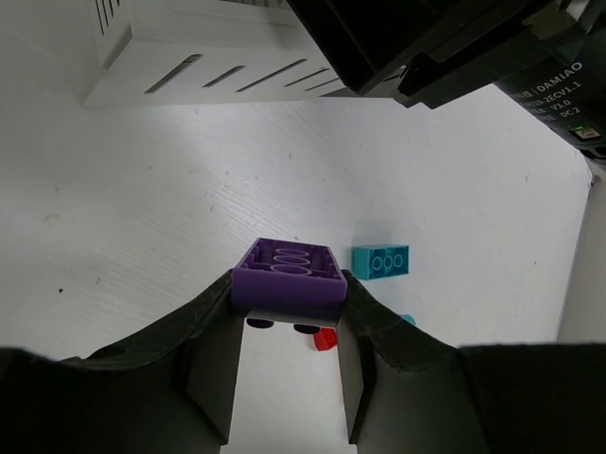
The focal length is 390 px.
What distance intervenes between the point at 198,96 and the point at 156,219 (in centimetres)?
9.1

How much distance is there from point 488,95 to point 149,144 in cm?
47.9

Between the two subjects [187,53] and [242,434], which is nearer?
[187,53]

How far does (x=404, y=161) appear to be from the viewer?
0.443 m

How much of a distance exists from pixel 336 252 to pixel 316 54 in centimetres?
21.4

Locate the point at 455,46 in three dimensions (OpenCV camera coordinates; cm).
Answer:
(4.1, -4.9, 10.6)

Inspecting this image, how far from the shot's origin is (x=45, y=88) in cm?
23.6

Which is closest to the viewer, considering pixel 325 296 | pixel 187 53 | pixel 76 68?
pixel 325 296

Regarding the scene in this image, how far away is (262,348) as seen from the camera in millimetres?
336

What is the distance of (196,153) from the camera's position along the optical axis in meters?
0.295

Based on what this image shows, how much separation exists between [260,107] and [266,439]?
0.289 m

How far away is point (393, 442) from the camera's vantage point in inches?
2.41

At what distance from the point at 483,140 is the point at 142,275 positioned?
0.483 m

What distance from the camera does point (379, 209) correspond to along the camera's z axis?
16.54 inches

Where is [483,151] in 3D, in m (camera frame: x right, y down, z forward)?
(0.254, -0.106, 0.548)

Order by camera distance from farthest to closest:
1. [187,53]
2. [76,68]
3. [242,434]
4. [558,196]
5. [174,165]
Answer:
[558,196] → [242,434] → [174,165] → [76,68] → [187,53]

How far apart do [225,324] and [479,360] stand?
8.5 centimetres

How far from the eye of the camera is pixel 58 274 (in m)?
0.243

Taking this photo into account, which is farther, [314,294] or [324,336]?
[324,336]

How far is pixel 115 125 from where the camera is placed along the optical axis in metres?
0.261

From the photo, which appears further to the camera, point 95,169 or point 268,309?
point 95,169

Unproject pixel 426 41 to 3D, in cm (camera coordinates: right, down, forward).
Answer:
(3.5, -5.2, 11.0)

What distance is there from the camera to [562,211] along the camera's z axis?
0.731m
